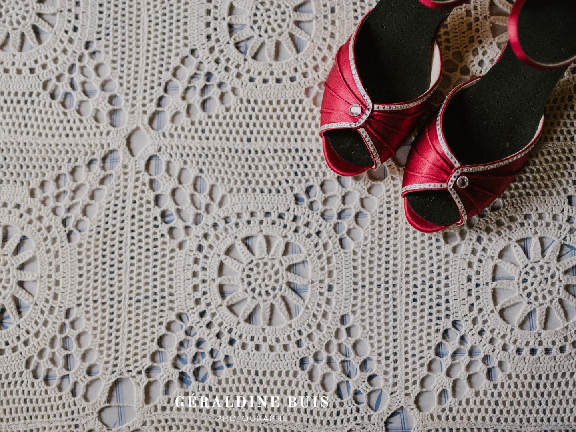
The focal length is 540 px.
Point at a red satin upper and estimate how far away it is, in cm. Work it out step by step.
Pixel: (371, 115)
Opposite edges: (334, 63), (391, 155)
Span in pixels = sqrt((391 - 334)^2 + (155 - 63)^2) = 108 px
Real span: about 8.6 cm
Distance = focal length * real span / span in pixels = 540 * 8.6 / 108 = 43.0 cm
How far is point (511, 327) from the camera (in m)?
0.45
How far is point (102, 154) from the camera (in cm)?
45.8
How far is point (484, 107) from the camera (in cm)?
43.5
